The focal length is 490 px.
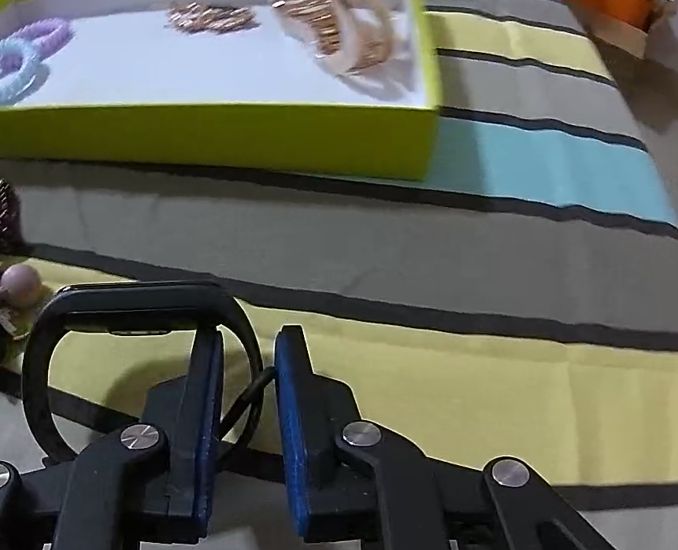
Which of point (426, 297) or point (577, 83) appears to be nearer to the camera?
point (426, 297)

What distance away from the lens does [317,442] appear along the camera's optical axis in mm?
79

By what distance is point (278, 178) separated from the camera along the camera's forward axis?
0.177m

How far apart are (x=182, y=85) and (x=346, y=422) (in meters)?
0.184

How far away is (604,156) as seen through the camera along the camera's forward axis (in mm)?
189

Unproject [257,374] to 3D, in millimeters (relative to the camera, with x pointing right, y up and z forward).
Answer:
(-20, -26, 121)

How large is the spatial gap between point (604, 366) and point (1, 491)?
15.7 cm

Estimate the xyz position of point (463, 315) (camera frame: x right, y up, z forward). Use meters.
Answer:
(0.039, -0.013, 0.147)

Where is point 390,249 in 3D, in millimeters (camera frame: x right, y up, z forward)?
(17, 8, 160)

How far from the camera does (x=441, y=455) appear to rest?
0.407ft

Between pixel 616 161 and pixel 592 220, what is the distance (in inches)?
1.67

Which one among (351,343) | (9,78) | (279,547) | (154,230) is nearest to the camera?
(279,547)

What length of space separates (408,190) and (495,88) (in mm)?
85

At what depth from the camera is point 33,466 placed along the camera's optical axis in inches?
4.46

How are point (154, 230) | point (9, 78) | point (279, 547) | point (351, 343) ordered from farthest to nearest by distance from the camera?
point (9, 78)
point (154, 230)
point (351, 343)
point (279, 547)

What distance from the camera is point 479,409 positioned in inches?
5.15

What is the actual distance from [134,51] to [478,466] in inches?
9.86

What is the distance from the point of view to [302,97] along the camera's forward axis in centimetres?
20.2

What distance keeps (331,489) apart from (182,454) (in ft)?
0.081

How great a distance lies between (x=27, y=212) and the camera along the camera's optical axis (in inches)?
6.46

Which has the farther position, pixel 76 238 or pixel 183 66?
pixel 183 66

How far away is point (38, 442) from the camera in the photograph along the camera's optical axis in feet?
0.360

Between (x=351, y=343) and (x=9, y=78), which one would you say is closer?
(x=351, y=343)
